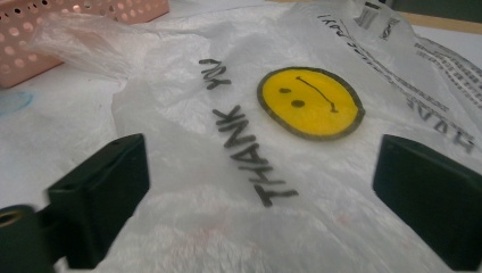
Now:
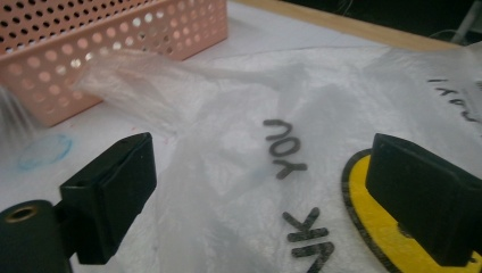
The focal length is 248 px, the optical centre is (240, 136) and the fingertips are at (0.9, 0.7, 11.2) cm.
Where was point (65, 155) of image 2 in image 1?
[27, 104]
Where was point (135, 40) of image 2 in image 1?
[82, 8]
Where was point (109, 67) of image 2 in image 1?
[60, 25]
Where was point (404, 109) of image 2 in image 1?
[304, 41]
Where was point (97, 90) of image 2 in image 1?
[51, 46]
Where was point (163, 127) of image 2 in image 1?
[116, 76]
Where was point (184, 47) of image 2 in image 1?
[129, 17]
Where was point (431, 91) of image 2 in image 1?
[320, 23]
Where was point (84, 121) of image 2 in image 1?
[42, 80]
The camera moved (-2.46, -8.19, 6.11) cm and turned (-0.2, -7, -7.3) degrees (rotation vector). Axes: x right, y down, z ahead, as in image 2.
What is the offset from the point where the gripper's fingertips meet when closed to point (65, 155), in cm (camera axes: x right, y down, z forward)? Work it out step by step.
Same point in image 1: (27, 104)
Lens distortion: small
With the camera's turn undone = (27, 104) rotated by (0.2, 7, 7.3) degrees = (80, 83)
Shift in y = 83 - 155 = -72 px
Pixels from centre = 83 - 136 = -53 px
Depth = (focal length × move down - pixels from centre × move ahead) / shift = (248 × (-8.19) - (-53) × 6.11) / (-72) = (-2031.12 - (-323.83)) / (-72) = -1707.29 / (-72) = 23.7 cm
Right of the camera ≈ -16.9 cm
Down from the camera ≈ 1.8 cm
From the fingertips = (right, down, depth) - fingertips = (-16.9, 1.8, 23.7) - (0.9, 0.7, 11.2) = (-17.8, 1.1, 12.5) cm
Is that point where the fingertips would close? no
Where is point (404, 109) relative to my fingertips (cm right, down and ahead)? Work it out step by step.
Same point in image 1: (304, 41)
Lens distortion: small
With the camera's turn undone = (304, 41) rotated by (0.2, 7, 7.3) degrees = (350, 47)
Shift in y = 47 - 109 = -62 px
Pixels from centre = 47 - 136 = -89 px
Depth = (focal length × move down - pixels from centre × move ahead) / shift = (248 × (-8.19) - (-89) × 6.11) / (-62) = (-2031.12 - (-543.79)) / (-62) = -1487.33 / (-62) = 24.0 cm
Right of the camera = (x - centre x) × depth / focal length = (404 - 240) × 24.0 / 248 = 15.9 cm
Down from the camera = (y - centre y) × depth / focal length = (109 - 136) × 24.0 / 248 = -2.6 cm
From the fingertips = (right, down, depth) - fingertips = (15.9, -2.6, 24.0) - (0.9, 0.7, 11.2) = (15.0, -3.3, 12.8) cm
Is that point where the fingertips would close? no
